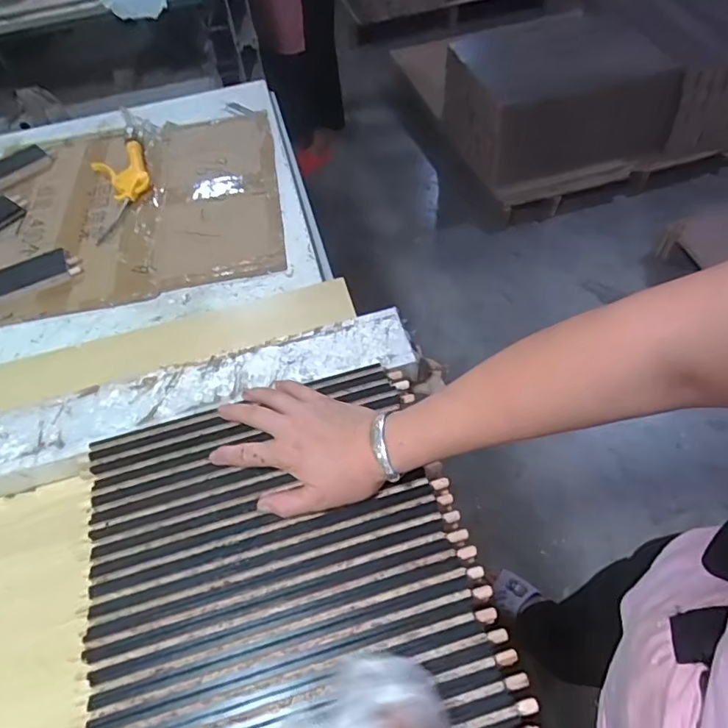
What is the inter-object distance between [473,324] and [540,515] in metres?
0.67

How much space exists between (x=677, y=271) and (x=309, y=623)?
1.81 m

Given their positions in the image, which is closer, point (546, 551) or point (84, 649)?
point (84, 649)

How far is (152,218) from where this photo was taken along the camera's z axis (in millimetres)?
781

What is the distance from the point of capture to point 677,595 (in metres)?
0.37

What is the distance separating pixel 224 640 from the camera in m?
0.39

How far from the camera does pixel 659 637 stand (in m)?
0.36

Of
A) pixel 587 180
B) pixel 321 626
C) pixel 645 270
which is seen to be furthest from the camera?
pixel 587 180

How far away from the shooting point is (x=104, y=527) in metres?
0.45

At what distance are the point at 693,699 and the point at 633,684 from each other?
0.06 metres

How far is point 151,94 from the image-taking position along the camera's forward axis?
67.95 inches

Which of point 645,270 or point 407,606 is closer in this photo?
point 407,606

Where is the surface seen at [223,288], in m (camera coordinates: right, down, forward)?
(-0.185, -0.099, 0.694)

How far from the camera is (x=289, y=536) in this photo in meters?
0.43

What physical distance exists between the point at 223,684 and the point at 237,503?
13.3 cm

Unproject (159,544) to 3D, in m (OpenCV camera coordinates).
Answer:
(-0.170, 0.150, 0.438)

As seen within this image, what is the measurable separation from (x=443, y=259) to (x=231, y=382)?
4.574 ft

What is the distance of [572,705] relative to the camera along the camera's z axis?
3.283 feet

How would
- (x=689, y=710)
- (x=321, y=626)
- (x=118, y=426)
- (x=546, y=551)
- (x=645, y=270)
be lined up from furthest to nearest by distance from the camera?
(x=645, y=270), (x=546, y=551), (x=118, y=426), (x=321, y=626), (x=689, y=710)

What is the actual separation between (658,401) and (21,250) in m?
0.83

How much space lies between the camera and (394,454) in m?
0.41

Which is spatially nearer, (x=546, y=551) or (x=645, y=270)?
(x=546, y=551)

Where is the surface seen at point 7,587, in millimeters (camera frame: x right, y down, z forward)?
(-322, 202, 477)
